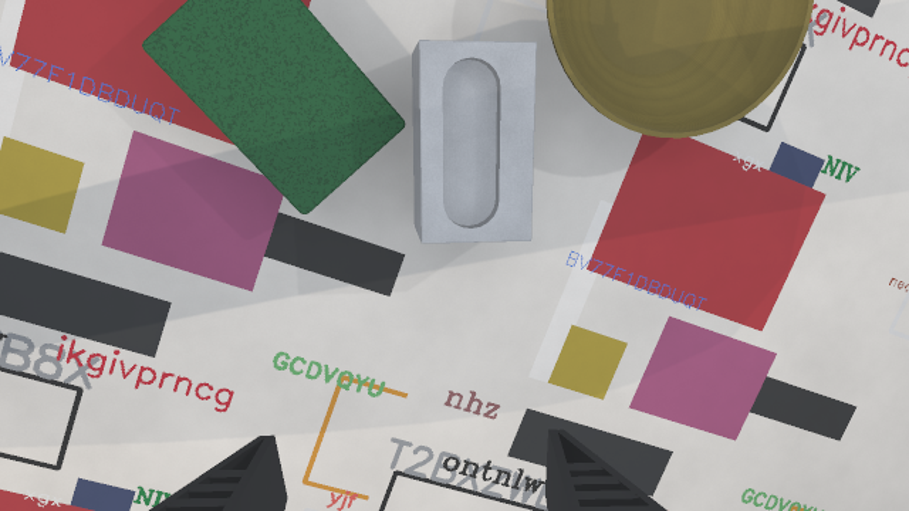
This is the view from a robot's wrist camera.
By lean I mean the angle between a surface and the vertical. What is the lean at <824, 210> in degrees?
90
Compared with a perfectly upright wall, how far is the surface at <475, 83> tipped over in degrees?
90
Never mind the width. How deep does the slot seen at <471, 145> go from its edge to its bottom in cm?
1
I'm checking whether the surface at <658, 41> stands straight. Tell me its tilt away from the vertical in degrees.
90
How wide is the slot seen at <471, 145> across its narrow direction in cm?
3
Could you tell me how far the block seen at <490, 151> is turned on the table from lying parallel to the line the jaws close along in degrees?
88
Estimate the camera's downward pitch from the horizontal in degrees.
76
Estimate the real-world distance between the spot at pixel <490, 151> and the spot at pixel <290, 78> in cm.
10
